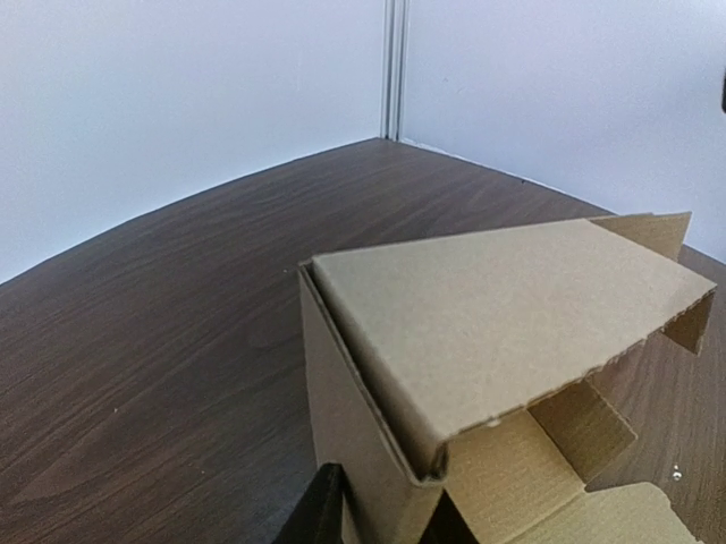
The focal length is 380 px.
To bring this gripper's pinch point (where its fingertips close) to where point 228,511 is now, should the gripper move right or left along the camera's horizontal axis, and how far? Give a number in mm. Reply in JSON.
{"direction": "left", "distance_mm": 64}

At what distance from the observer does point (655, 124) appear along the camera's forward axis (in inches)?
15.04

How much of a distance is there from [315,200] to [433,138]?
0.991 feet

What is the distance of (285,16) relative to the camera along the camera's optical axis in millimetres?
418

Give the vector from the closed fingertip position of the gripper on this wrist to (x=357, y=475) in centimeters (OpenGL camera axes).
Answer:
(-0.4, 1.3, 2.0)

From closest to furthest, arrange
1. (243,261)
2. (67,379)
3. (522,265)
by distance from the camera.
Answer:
(522,265), (67,379), (243,261)

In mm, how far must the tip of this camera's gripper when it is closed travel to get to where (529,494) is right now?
103

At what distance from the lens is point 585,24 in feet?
1.245

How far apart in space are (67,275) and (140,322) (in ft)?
0.380

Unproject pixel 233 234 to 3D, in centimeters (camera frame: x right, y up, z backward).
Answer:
(-12.8, 4.5, -33.3)

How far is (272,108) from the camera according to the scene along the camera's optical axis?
1.553 feet

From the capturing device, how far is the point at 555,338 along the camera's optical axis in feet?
0.228

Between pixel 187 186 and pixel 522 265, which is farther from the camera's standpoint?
pixel 187 186

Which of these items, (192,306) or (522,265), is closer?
(522,265)

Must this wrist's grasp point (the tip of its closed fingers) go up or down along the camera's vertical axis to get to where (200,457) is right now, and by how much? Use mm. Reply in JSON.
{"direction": "down", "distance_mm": 30}

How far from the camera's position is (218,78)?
39.0 centimetres

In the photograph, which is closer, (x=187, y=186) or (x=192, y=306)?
(x=192, y=306)

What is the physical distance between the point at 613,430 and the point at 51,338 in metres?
0.345

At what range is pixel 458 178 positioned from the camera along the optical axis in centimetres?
50.6

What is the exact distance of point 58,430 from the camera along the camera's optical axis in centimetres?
14.8

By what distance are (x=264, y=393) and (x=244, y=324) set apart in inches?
2.31

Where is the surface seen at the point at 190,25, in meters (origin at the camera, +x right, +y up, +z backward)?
(-0.205, 0.290, -0.327)

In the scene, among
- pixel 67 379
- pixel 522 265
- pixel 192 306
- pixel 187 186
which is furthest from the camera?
pixel 187 186

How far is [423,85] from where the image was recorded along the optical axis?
1.893 ft

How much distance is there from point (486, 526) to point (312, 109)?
552 millimetres

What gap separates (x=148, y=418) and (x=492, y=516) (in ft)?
0.577

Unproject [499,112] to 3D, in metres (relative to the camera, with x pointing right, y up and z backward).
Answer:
(0.193, 0.259, -0.518)
